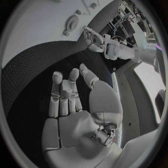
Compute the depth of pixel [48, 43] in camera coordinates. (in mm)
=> 126 mm, roughly.
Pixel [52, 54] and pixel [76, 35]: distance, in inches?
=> approx 6.6 in
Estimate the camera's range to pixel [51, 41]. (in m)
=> Somewhere near 0.131 m.
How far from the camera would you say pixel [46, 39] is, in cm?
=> 10.2 cm, roughly.
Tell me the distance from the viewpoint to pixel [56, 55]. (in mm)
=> I'd say 226 mm.
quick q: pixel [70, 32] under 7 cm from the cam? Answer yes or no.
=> no
